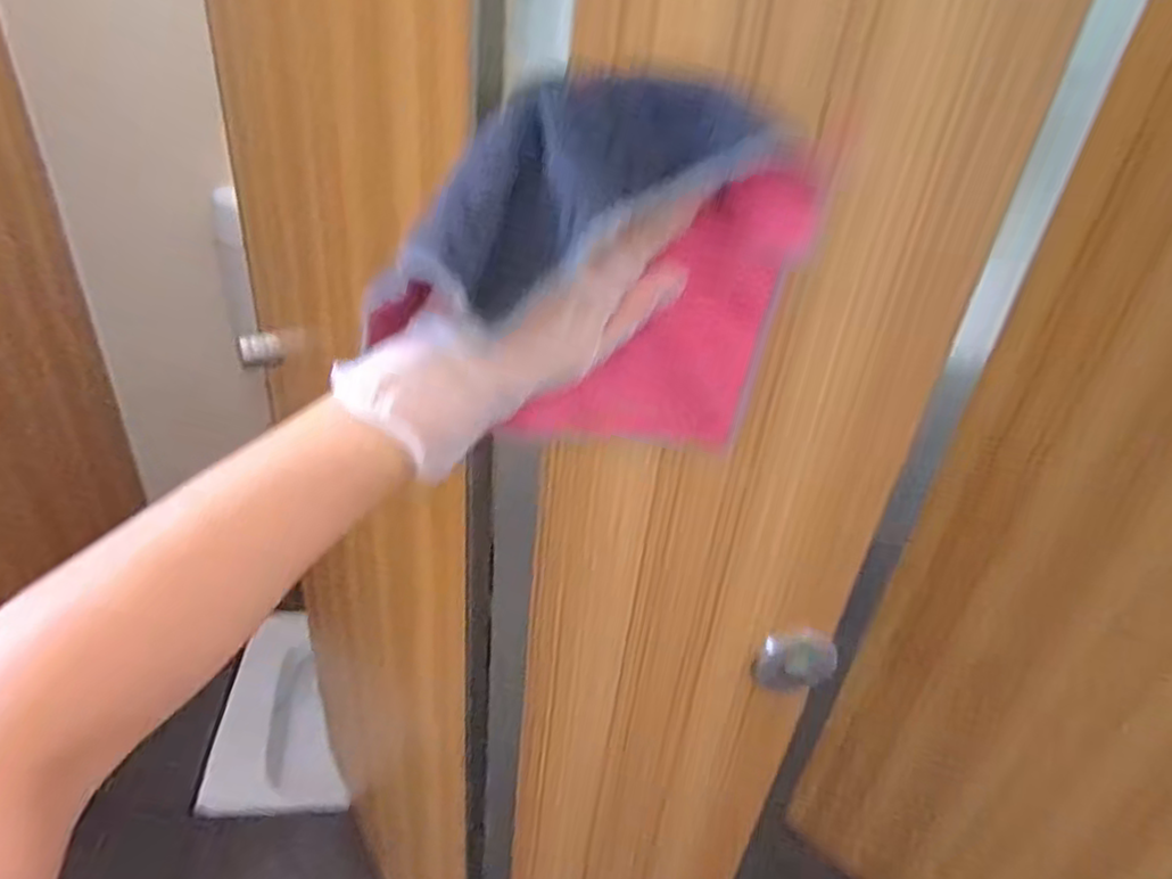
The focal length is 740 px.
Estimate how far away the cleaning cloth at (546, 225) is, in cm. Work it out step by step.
Endpoints: (394, 260), (802, 257)
True size ≈ 18.6 cm
Size in the image = sqrt((802 - 394)^2 + (260 - 257)^2) = 408 px
Depth = focal length * true size / size in the image = 740 * 18.6 / 408 = 33.7 cm
